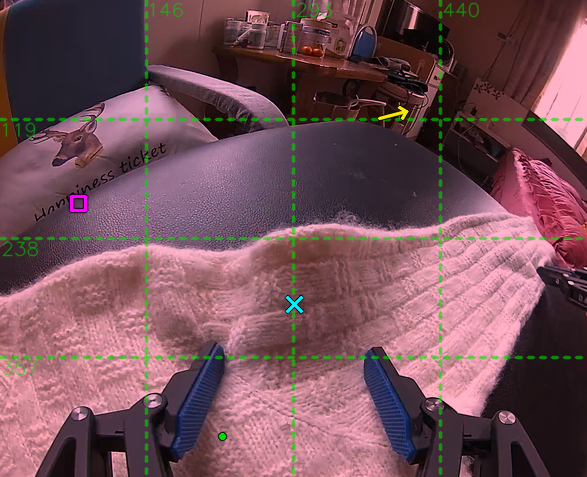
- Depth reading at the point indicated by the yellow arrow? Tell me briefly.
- 1413 millimetres, roughly.
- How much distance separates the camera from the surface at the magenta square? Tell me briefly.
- Depth: 169 millimetres.
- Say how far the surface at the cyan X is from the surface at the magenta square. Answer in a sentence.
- My estimate is 197 millimetres.
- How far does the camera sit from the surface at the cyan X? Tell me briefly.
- Maybe 116 millimetres.
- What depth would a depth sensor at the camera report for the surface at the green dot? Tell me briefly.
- 80 millimetres or so.
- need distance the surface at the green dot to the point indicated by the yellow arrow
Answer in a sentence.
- They're about 1749 millimetres apart.
